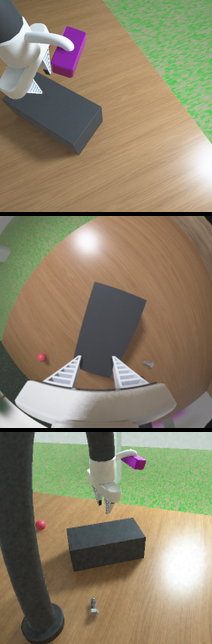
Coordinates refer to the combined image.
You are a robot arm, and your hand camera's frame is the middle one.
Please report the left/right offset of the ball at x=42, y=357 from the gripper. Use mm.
Around 210 mm left.
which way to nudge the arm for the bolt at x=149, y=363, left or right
It's right for the bolt at x=149, y=363.
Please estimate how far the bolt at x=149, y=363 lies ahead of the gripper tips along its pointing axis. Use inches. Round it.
Something like 4 in.
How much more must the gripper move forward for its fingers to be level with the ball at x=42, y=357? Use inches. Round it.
Close to 6 in.
